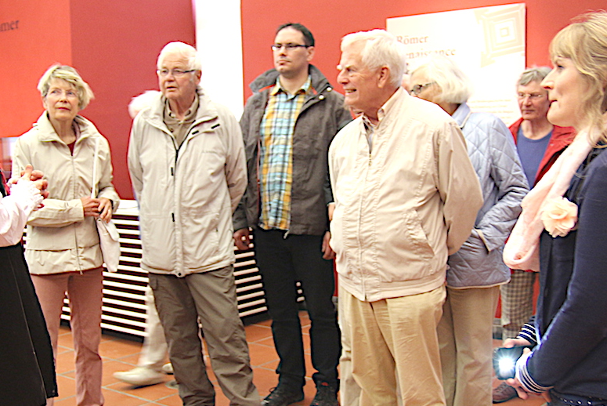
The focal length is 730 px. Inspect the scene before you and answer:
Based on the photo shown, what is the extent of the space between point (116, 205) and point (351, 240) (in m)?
1.50

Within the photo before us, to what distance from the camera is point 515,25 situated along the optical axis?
5.50 metres

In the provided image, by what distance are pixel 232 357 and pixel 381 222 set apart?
49.9 inches

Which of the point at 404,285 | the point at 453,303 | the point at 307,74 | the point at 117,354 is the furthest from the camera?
the point at 117,354

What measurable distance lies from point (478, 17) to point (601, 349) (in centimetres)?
446

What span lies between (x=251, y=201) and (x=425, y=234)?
1584 mm

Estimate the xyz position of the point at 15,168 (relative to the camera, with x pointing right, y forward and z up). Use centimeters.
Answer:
(-140, 360, 16)

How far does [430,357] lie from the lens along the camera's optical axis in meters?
2.81

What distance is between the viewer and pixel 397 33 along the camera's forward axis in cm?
614

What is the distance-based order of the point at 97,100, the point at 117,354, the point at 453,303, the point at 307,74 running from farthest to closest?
the point at 97,100 > the point at 117,354 > the point at 307,74 > the point at 453,303

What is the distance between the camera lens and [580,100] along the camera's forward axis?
5.59 ft

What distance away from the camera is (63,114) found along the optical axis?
11.8ft

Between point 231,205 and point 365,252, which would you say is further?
point 231,205

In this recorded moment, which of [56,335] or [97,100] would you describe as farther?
[97,100]

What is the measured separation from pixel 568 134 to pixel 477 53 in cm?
211

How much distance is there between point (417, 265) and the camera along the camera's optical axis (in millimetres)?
2765

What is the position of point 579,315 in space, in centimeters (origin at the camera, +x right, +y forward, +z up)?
(61, 160, -25)

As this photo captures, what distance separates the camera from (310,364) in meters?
5.10

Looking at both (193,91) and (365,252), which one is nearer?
(365,252)

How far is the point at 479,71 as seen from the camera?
568cm

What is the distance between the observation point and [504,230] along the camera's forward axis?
3.23 metres

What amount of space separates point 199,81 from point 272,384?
200cm

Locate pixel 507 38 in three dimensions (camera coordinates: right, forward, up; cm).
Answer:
(152, 553, 123)
